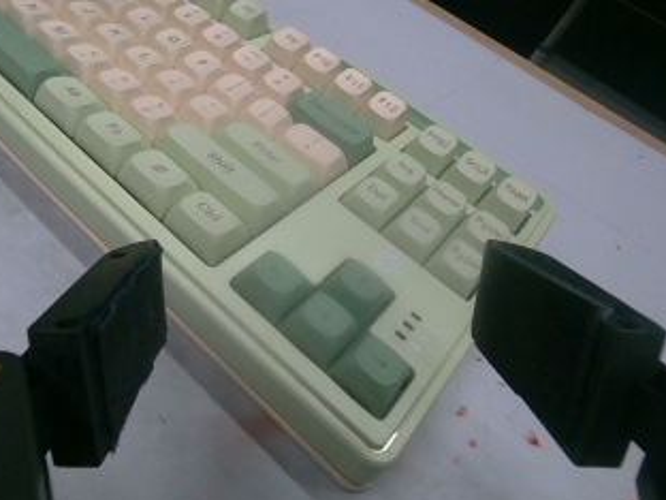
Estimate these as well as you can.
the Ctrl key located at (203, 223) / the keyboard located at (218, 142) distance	43 millimetres
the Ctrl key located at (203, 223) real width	22 millimetres
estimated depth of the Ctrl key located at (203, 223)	142 millimetres
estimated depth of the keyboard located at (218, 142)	171 millimetres
